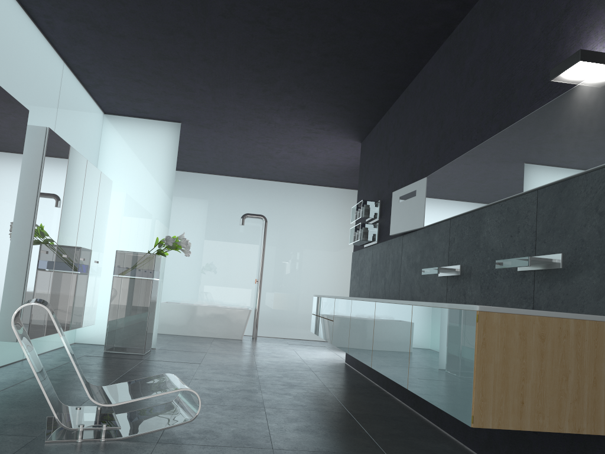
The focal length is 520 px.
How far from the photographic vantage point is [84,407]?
13.0 ft

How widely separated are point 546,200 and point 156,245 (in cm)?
582

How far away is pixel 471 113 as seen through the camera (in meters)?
4.57

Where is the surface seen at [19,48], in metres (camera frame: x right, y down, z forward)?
(-2.96, -1.99, 5.49)

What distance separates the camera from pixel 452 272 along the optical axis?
15.0ft

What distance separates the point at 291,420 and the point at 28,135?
12.8 ft

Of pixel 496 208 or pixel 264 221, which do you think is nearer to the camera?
pixel 496 208

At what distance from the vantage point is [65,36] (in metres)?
6.05

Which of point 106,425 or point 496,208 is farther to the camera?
point 496,208

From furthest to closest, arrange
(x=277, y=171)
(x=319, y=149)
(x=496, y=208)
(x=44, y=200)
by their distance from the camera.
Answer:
(x=277, y=171), (x=319, y=149), (x=44, y=200), (x=496, y=208)

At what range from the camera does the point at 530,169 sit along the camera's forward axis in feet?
11.3

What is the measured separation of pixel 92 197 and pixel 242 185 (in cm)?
578

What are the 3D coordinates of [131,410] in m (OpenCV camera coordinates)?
(-1.41, 1.42, 4.32)

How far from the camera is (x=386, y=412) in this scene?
201 inches

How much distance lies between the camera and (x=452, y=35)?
5.21 m

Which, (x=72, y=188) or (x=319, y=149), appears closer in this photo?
(x=72, y=188)

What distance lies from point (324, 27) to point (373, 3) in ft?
2.19

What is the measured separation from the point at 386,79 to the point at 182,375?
14.3 ft

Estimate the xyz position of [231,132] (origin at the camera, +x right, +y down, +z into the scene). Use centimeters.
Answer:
(-124, -186, 918)

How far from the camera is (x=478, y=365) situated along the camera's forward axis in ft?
7.95

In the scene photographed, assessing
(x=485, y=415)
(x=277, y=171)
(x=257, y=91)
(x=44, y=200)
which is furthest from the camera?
(x=277, y=171)

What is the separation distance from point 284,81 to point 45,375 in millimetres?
4568

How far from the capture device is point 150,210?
28.4 ft
